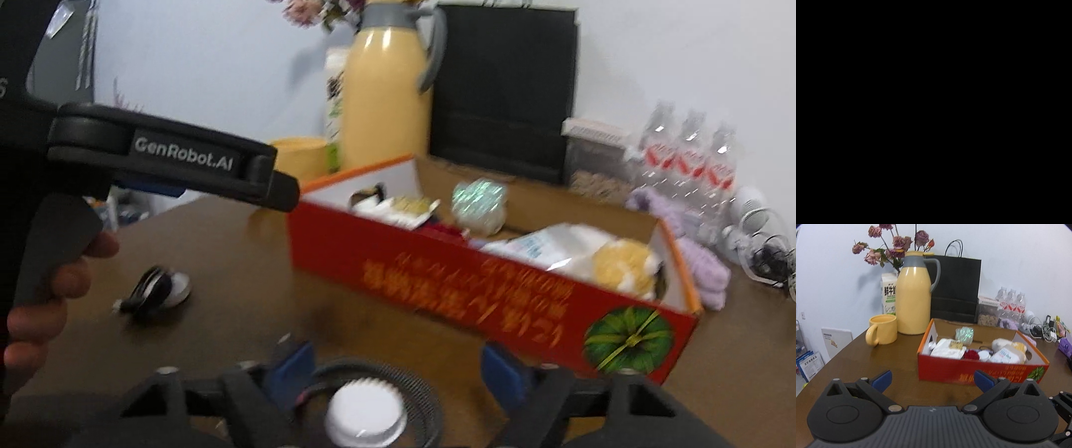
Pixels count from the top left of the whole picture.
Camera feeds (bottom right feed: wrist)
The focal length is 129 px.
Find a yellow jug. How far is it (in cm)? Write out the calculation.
Position in the image: (913, 299)
Opposite edges: (895, 291), (931, 293)
Span in the image = √((931 - 895)² + (293 - 291)²) = 36 px
True span ≈ 13.2 cm
Distance = focal length × true span / span in the image = 129 × 13.2 / 36 = 47.3 cm
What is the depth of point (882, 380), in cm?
11.6
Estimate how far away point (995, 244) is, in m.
0.505
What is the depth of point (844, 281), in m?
0.679
